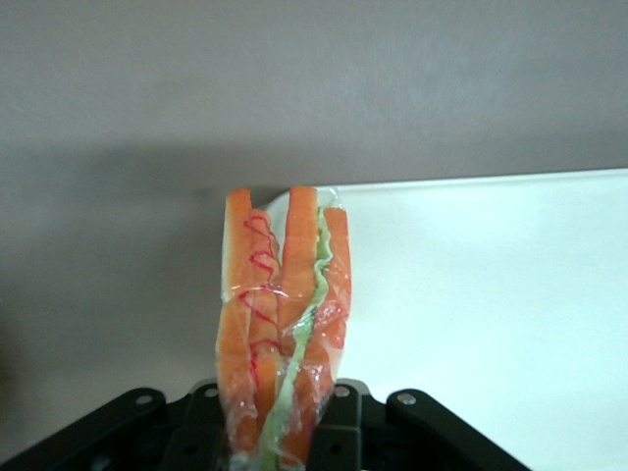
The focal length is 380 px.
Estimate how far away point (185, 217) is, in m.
0.235
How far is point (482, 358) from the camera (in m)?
0.280
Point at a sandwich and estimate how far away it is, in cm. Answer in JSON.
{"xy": [280, 305], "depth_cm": 12.4}
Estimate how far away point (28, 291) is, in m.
0.242
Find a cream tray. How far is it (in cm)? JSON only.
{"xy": [491, 325], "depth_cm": 27.2}
